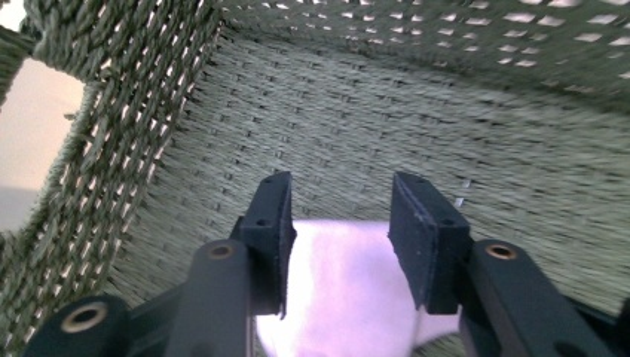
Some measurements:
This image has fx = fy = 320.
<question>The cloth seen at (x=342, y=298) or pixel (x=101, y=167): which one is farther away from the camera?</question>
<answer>Probably pixel (x=101, y=167).</answer>
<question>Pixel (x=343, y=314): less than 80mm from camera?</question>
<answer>no</answer>
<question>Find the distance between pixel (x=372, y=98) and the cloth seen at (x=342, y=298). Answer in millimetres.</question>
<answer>Approximately 109mm.</answer>
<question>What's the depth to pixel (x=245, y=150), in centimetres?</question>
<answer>20.5cm from the camera.</answer>
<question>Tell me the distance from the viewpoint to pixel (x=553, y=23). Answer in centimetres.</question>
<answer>12.6cm from the camera.</answer>
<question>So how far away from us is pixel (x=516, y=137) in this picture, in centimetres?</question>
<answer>I'd estimate 15.8cm.</answer>
